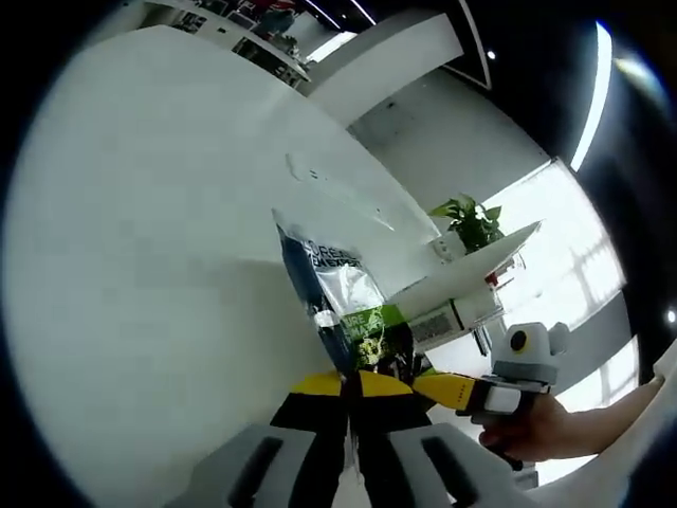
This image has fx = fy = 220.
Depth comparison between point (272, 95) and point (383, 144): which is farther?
point (383, 144)
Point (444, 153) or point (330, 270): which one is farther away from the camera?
point (444, 153)
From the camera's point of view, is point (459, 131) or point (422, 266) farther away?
point (459, 131)
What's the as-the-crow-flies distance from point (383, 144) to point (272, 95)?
9.4 feet
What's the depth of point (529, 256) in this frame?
5.9 feet
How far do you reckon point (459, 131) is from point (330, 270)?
10.1 feet
